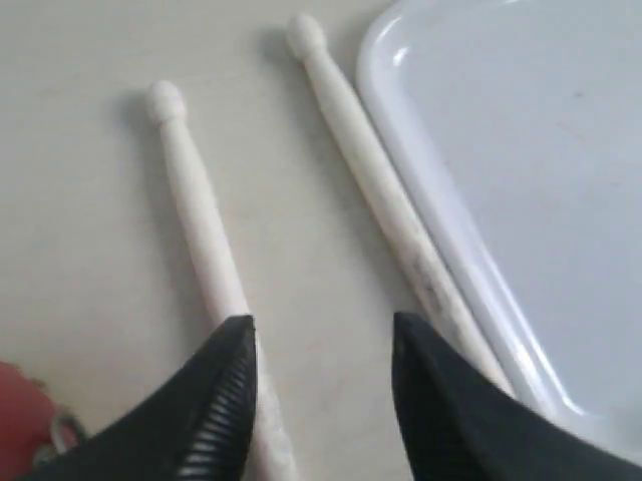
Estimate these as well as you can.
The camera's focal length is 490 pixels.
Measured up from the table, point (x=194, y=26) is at 0.0 centimetres.
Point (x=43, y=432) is 2.2 centimetres above the table.
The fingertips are 6.1 centimetres off the table.
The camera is 18.4 centimetres above the table.
